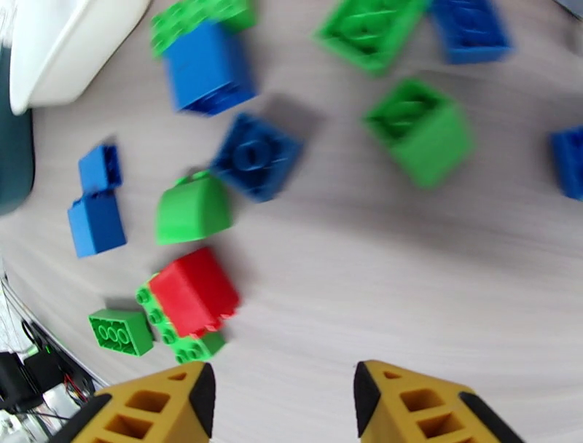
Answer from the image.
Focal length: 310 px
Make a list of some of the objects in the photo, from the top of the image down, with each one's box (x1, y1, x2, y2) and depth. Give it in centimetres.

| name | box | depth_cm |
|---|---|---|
| blue toy brick | [430, 0, 513, 64] | 9.1 |
| green toy brick | [315, 0, 429, 75] | 11.1 |
| green toy brick | [151, 0, 257, 58] | 13.3 |
| blue toy brick | [164, 20, 255, 115] | 12.3 |
| green toy brick | [364, 79, 473, 187] | 10.0 |
| blue toy brick | [210, 113, 302, 203] | 13.9 |
| blue toy brick | [79, 145, 122, 194] | 18.2 |
| green toy brick | [156, 170, 232, 245] | 14.0 |
| blue toy brick | [68, 191, 126, 258] | 17.9 |
| red toy brick | [149, 247, 240, 338] | 15.0 |
| green toy brick | [136, 283, 225, 364] | 17.5 |
| green toy brick | [89, 309, 153, 356] | 19.2 |

